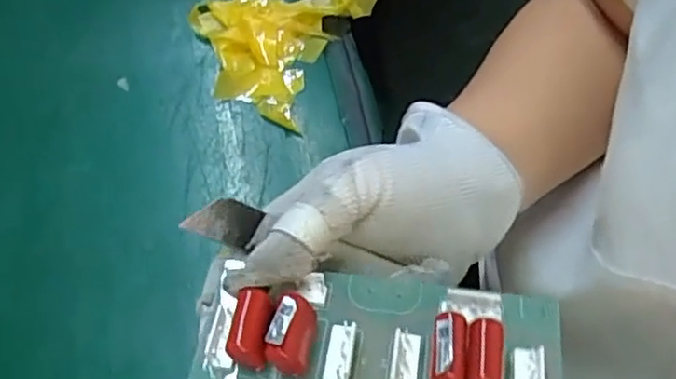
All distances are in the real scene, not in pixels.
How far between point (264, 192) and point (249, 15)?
0.13 meters

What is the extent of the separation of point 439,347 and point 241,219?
0.09 meters

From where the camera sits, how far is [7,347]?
0.38 metres

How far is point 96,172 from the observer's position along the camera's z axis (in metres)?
0.42

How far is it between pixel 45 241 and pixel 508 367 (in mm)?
309

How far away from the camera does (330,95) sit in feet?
1.45

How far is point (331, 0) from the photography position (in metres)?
0.46

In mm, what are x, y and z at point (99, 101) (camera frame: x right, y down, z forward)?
(-159, -58, 444)

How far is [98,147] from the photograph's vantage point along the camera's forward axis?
0.43 meters

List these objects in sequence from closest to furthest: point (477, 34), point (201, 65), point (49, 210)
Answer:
point (49, 210)
point (201, 65)
point (477, 34)

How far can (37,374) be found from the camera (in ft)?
1.21

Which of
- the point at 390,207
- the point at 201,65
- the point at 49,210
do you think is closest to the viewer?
the point at 390,207

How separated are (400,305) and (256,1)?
0.31 metres

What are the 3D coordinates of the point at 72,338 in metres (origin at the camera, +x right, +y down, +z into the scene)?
(-0.151, 0.085, 0.377)

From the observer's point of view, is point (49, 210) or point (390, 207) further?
point (49, 210)

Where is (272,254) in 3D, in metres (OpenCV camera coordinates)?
(-0.022, 0.022, 0.220)

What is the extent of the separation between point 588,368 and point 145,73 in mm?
328

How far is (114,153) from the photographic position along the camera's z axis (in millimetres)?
428

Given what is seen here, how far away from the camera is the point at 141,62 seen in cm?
45.4

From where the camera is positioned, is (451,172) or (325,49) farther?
(325,49)

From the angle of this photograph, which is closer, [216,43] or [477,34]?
[216,43]

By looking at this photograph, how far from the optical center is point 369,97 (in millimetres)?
452

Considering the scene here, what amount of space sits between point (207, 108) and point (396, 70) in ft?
3.85
